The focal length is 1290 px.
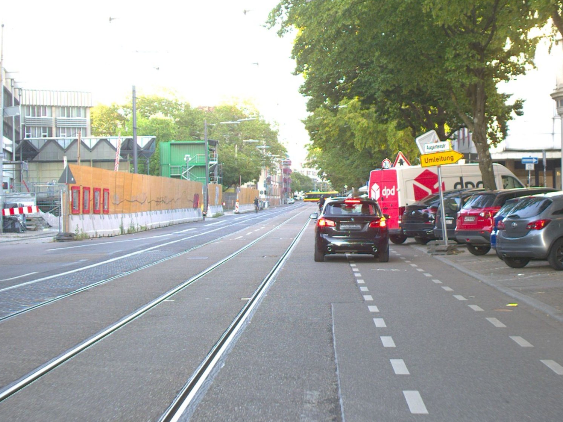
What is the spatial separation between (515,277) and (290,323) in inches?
362

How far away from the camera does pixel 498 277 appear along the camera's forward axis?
2416 centimetres

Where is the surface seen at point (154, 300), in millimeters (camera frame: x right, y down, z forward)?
(-1929, 1348, 19500)

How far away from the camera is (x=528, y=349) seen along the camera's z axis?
13.0 m

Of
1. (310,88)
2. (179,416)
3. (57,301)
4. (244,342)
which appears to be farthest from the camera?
(310,88)

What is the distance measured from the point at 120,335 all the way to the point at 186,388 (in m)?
4.60

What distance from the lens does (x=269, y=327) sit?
50.3ft

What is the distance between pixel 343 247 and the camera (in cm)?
3015

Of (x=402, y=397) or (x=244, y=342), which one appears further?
(x=244, y=342)

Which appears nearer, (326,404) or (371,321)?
(326,404)

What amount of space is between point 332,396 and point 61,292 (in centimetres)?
1232

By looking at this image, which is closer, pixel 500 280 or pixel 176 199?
pixel 500 280

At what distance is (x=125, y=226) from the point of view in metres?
59.6

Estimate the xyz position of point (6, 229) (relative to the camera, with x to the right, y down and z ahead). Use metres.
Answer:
(-12.13, 0.81, 56.86)

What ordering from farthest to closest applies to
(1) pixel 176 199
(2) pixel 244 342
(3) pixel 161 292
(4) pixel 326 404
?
(1) pixel 176 199, (3) pixel 161 292, (2) pixel 244 342, (4) pixel 326 404

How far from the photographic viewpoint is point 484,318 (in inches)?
639

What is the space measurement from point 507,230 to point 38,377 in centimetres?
1558

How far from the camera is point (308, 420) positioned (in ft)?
29.3

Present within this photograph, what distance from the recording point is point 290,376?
11.2 meters

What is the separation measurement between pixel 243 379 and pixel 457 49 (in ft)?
86.3

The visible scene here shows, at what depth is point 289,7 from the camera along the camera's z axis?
3484 centimetres

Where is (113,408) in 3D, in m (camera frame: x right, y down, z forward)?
(-1.22, 1.43, 9.37)

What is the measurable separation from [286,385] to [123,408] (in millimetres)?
1659
